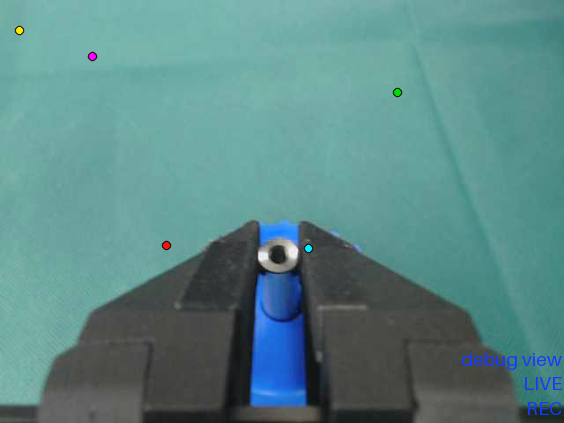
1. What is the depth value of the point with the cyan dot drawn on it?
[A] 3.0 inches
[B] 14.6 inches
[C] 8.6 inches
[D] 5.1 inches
D
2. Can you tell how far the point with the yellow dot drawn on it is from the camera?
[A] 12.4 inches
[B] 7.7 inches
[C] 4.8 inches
A
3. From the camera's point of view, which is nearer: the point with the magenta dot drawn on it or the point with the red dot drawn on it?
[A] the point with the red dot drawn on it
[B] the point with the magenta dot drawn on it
A
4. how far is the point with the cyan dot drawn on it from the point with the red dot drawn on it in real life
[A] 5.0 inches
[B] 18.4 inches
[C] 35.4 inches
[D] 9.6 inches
A
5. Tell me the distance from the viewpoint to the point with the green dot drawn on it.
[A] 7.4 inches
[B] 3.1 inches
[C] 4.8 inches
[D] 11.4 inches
D
